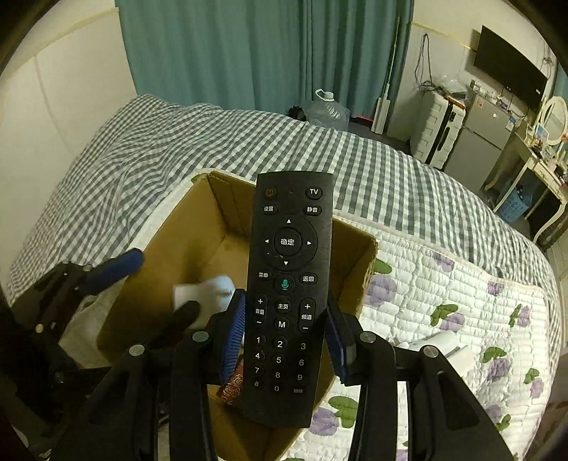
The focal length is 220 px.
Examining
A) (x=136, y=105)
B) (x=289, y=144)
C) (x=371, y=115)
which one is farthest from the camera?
(x=371, y=115)

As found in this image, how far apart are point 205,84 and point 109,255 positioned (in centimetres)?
108.2

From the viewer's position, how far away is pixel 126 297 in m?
0.158

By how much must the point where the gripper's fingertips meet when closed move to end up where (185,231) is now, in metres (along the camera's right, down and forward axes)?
(-0.104, -0.044, 0.085)

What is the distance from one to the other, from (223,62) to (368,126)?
1.486 metres

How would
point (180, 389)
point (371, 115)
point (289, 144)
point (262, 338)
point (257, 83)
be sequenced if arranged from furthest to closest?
1. point (371, 115)
2. point (257, 83)
3. point (289, 144)
4. point (262, 338)
5. point (180, 389)

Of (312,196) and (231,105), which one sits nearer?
(312,196)

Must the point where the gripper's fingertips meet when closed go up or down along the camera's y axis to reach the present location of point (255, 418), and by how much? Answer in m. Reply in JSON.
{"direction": "down", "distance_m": 0.065}

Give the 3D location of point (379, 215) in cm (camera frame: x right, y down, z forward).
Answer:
(13.4, -3.2, 28.4)

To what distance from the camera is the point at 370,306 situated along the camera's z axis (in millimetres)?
250

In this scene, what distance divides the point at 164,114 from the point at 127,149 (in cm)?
24.5

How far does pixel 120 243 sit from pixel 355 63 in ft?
6.811

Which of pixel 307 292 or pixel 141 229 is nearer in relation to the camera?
pixel 307 292

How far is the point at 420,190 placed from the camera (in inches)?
12.14

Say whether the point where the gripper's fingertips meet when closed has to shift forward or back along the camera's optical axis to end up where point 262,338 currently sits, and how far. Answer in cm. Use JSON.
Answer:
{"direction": "back", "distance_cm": 2.8}

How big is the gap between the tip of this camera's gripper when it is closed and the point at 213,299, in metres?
0.133

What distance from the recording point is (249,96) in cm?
121.8

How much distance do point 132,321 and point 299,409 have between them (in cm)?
17.9

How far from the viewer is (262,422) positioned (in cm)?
9.0

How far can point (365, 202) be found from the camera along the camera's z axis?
0.966 feet

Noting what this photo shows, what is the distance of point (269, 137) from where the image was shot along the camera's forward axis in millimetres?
388

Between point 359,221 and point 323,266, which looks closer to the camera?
point 323,266

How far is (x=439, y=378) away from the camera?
4.9 cm

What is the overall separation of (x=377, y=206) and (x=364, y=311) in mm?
145

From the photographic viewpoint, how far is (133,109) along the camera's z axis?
53.4 centimetres

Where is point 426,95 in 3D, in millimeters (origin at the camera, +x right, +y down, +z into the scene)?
(1074, -1068, 1120)

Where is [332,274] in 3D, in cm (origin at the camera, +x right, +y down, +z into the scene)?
(6.0, 4.5, 26.0)
